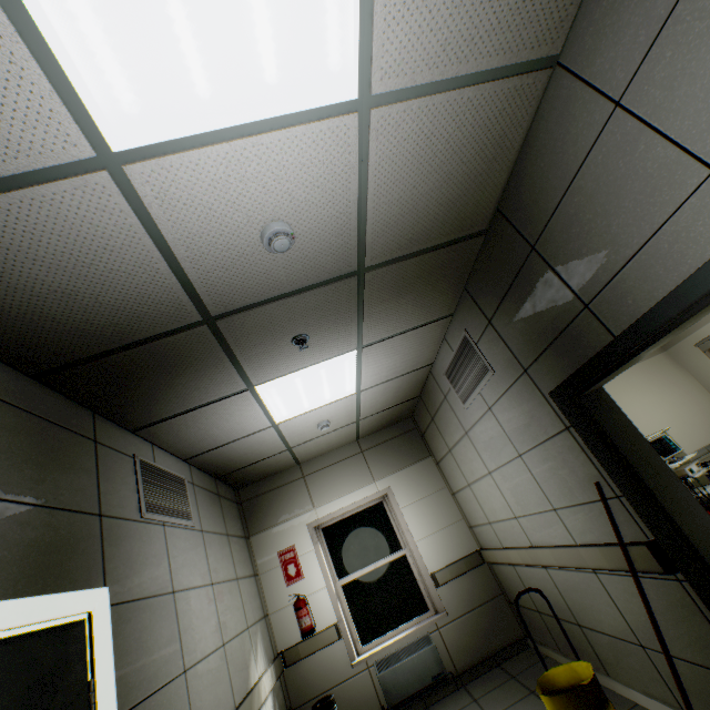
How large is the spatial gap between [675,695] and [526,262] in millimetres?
3092

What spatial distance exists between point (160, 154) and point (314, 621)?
5258 mm

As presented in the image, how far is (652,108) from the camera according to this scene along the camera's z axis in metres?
1.39

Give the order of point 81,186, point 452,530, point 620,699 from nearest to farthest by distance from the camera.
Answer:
point 81,186 → point 620,699 → point 452,530

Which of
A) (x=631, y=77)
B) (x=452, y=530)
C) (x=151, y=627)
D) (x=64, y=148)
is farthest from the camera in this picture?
(x=452, y=530)

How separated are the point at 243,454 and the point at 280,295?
2.69 m

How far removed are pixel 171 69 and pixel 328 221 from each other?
0.90 meters

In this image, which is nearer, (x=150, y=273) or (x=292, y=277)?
(x=150, y=273)

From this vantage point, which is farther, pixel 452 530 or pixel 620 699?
pixel 452 530

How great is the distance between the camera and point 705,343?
19.6 ft

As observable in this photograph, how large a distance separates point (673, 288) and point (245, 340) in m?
2.32

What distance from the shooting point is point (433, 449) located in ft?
18.1

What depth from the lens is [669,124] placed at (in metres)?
1.36

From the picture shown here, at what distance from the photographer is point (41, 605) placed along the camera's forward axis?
1.52 metres

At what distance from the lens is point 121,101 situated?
1156 millimetres

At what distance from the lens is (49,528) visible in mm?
1734

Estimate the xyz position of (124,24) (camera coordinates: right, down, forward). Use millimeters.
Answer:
(-662, -950, 1021)

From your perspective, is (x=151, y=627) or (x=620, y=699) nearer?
(x=151, y=627)

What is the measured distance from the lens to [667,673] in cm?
240

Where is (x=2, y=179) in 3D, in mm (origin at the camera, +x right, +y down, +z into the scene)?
(-1201, -599, 1210)

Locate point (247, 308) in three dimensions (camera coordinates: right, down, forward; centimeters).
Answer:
(-67, -29, 222)

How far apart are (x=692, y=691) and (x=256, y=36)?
13.6 feet

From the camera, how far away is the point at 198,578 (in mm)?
3092
